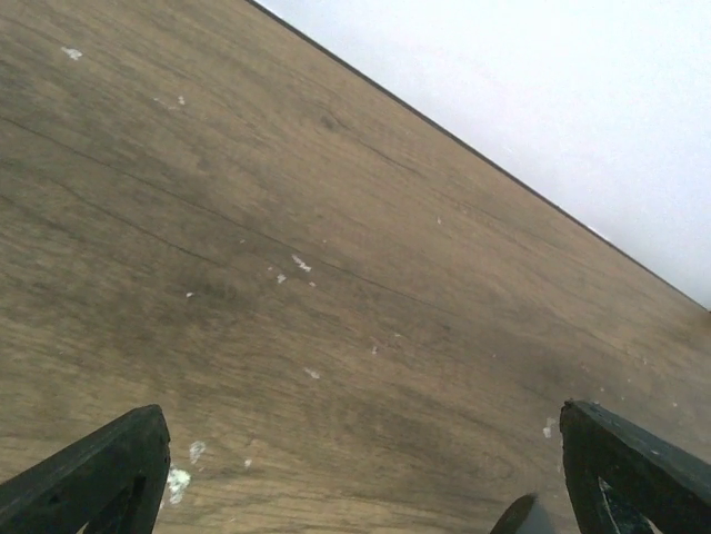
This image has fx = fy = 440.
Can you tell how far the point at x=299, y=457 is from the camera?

It's about 222 mm away.

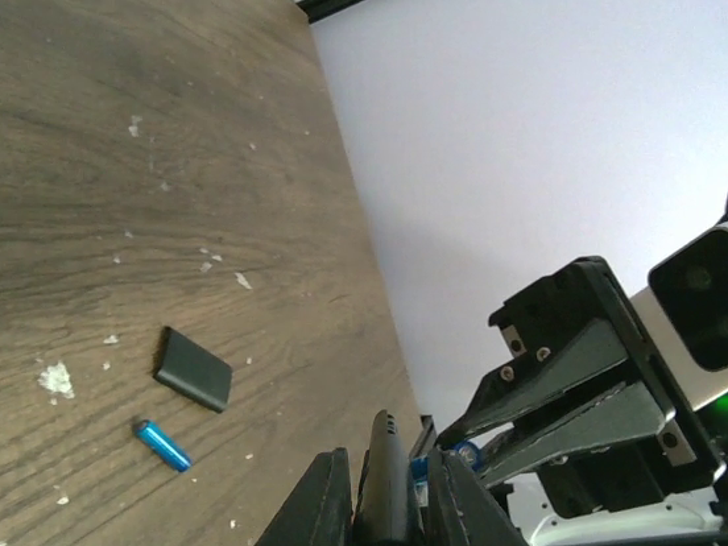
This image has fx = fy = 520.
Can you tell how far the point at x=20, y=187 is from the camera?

It's about 280 mm away.

